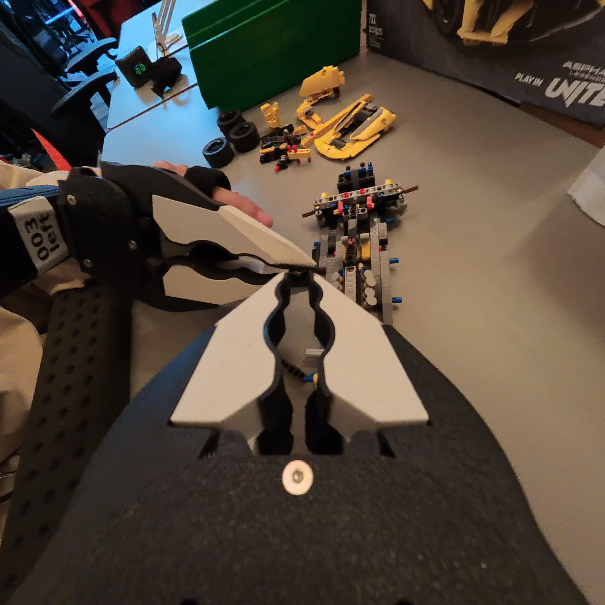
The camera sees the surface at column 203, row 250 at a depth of 7 inches.
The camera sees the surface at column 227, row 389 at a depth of 3 inches.
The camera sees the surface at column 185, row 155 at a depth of 17 inches.
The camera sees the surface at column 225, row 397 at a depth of 3 inches.
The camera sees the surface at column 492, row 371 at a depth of 7 inches.
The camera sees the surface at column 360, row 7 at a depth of 15 inches.
